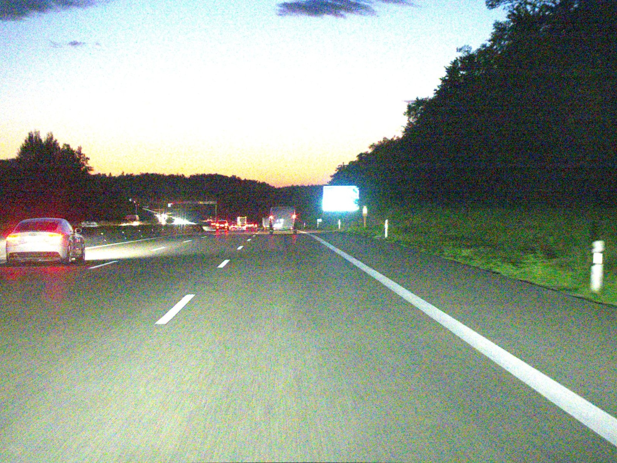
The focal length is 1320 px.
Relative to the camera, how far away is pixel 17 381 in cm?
1182

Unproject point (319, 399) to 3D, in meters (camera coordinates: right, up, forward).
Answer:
(0.09, -1.36, 10.74)

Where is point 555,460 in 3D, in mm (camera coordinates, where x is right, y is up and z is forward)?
(1530, -1408, 8219)

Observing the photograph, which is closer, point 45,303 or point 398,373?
point 398,373

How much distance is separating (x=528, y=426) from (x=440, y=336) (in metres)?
6.75

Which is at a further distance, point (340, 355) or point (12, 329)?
point (12, 329)

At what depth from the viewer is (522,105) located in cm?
7119

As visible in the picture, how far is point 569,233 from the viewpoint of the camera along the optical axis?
44.8 m

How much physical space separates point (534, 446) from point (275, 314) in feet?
35.5

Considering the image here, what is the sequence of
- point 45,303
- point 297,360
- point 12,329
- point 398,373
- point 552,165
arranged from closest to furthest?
1. point 398,373
2. point 297,360
3. point 12,329
4. point 45,303
5. point 552,165

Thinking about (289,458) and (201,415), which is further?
(201,415)

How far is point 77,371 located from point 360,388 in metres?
2.83

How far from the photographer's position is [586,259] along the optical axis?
1321 inches

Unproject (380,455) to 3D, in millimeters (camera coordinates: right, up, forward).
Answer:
(453, -1411, 8405)

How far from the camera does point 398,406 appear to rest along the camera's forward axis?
10.3 metres

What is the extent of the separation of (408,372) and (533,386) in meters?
1.28

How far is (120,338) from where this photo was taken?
15665mm

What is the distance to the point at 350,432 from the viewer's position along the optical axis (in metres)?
9.15

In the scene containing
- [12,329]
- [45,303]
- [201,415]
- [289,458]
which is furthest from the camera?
[45,303]

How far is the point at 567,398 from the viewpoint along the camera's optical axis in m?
11.0

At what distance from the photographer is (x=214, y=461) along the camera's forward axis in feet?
26.4

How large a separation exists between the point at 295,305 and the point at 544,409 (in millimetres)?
10930

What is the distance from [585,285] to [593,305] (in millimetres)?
4644
